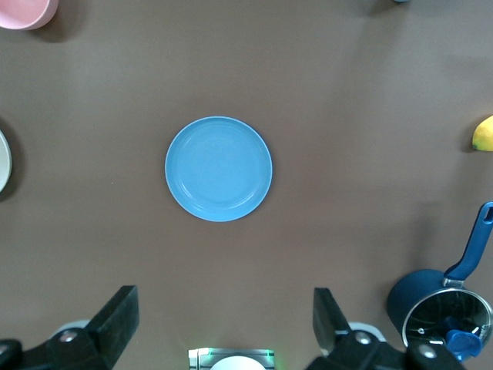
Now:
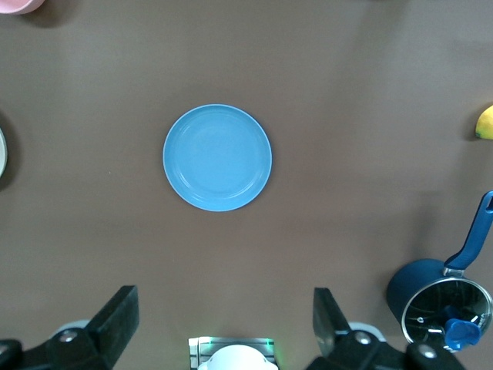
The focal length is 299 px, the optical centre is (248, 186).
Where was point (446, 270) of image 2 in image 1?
[446, 280]
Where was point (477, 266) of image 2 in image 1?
[476, 276]
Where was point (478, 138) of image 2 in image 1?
[475, 150]
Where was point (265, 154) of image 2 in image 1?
[265, 165]
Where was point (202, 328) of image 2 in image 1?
[202, 339]
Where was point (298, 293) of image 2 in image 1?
[298, 303]
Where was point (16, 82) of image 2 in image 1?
[23, 94]
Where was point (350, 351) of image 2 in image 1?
on the gripper
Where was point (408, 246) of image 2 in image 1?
[408, 256]
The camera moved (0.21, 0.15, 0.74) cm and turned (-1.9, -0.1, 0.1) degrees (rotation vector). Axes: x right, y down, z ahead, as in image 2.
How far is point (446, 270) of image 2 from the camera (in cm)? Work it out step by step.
Same point in image 1: (446, 280)
Lens distortion: small
Without the rotation = (446, 280) rotated by (1.9, 0.1, -0.1) degrees = (445, 269)
Shift in x = 445 - 446 = -1 px, too small to triangulate
Depth by eye ~ 56.7 cm
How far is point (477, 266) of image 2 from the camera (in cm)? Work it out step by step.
Same point in image 1: (476, 276)
Lens distortion: small
Without the rotation = (476, 276) rotated by (1.9, 0.1, -0.1) degrees = (475, 265)
Shift in x = 475 - 477 = -2 px, too small to triangulate
Depth by eye ~ 63.5 cm
